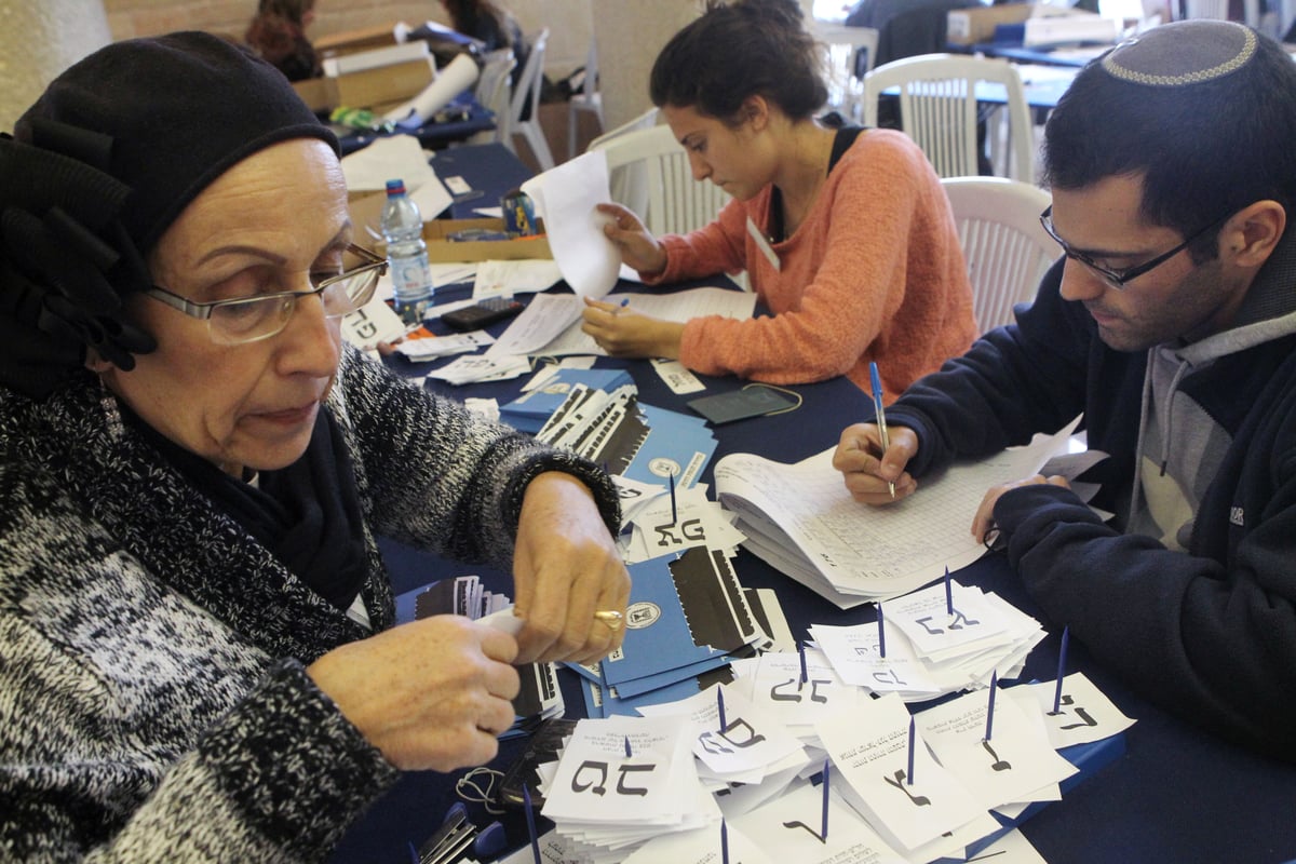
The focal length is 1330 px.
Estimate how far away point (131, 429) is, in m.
0.804
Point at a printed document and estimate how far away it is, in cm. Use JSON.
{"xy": [863, 532], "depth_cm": 106.0}
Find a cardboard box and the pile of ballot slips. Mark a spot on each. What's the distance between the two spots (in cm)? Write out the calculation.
Cardboard box: pixel (439, 235), depth ~ 189.7 cm
Pile of ballot slips: pixel (932, 642), depth ~ 90.2 cm
Offset across the image ~ 64.6 cm
Depth offset = 189.7 - 90.2 = 99.5 cm
Total distance = sqrt(offset across the image**2 + depth offset**2) = sqrt(64.6**2 + 99.5**2) = 118.6 cm
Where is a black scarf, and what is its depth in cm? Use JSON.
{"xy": [291, 508], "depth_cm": 91.7}
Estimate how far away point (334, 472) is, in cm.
95.1
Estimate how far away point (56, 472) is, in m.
0.773
